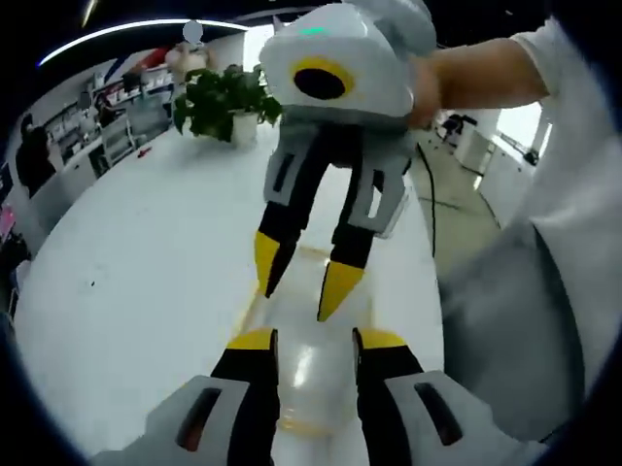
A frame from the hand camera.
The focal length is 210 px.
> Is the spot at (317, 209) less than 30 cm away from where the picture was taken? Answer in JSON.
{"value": false}
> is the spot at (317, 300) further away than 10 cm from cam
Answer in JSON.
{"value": true}
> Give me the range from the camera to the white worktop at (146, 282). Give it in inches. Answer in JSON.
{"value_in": 9.5}
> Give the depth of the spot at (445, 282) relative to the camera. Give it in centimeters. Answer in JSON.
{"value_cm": 27.9}
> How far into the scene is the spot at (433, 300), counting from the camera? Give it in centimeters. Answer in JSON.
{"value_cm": 26.1}
